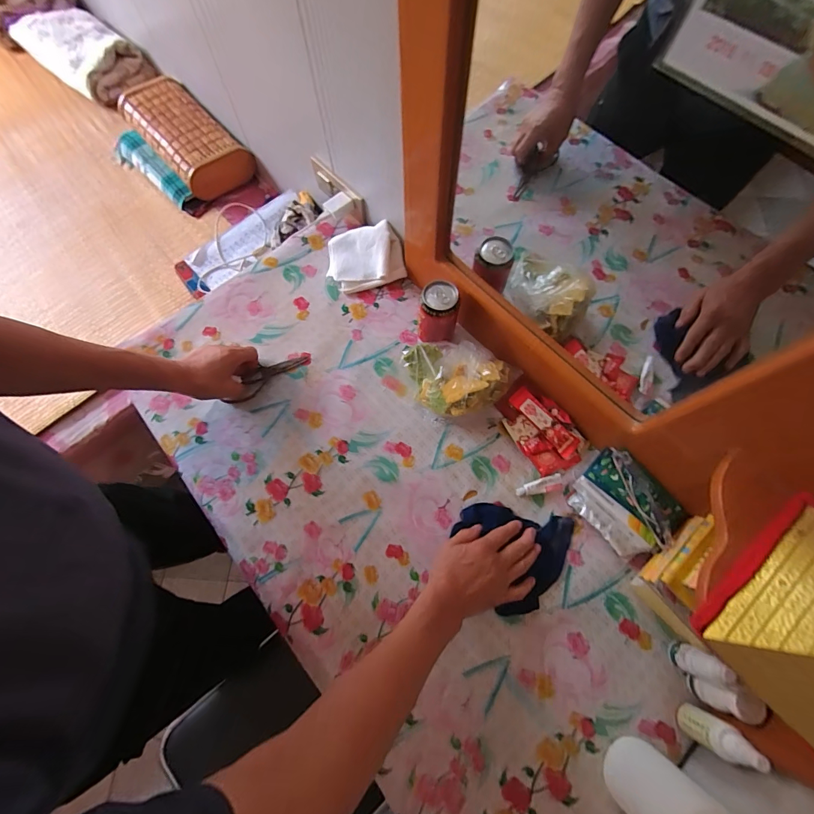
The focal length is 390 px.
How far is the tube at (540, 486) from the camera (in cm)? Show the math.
Endpoints: (516, 494), (562, 479)
Physical size ≈ 7.5 cm
Size in the image = sqrt((562 - 516)^2 + (494 - 479)^2) = 48 px
Depth = focal length * physical size / size in the image = 390 * 7.5 / 48 = 60.9 cm
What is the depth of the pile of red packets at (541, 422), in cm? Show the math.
Endpoints: (509, 388), (574, 465)
Physical size ≈ 15.9 cm
Size in the image = sqrt((574 - 509)^2 + (465 - 388)^2) = 101 px
Depth = focal length * physical size / size in the image = 390 * 15.9 / 101 = 61.4 cm
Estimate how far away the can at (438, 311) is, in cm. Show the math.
Endpoints: (440, 280), (434, 343)
Physical size ≈ 10.3 cm
Size in the image = sqrt((440 - 434)^2 + (343 - 280)^2) = 63 px
Depth = focal length * physical size / size in the image = 390 * 10.3 / 63 = 63.8 cm
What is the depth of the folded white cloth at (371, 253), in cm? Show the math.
Endpoints: (326, 274), (403, 252)
Physical size ≈ 14.6 cm
Size in the image = sqrt((403 - 326)^2 + (274 - 252)^2) = 80 px
Depth = focal length * physical size / size in the image = 390 * 14.6 / 80 = 71.2 cm
